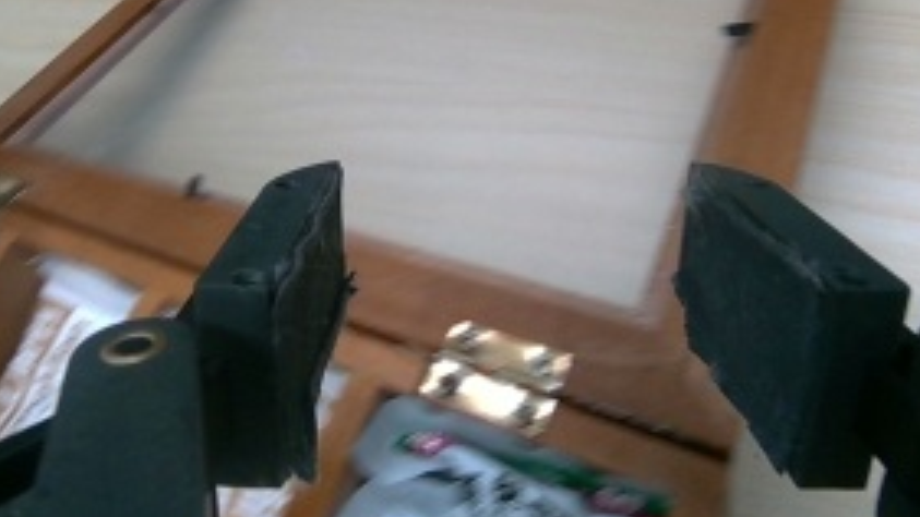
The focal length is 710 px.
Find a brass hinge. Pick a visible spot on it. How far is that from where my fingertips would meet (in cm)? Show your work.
Where the fingertips would meet: at (507, 207), depth: about 11.2 cm
Brass hinge: at (496, 374), depth: about 13.2 cm
Ahead = object depth - fingertip depth = 13.2 - 11.2 = 2.0 cm
Right of the fingertips: about 0.0 cm
Down from the fingertips: about 3.2 cm
Distance = sqrt(ahead^2 + right^2 + down^2) = sqrt(2.0^2 + 0.0^2 + 3.2^2) = 3.8 cm
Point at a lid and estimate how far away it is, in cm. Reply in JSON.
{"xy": [512, 40], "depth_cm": 24.9}
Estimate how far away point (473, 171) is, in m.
0.223
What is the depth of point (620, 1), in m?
0.243
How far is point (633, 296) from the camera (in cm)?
18.5
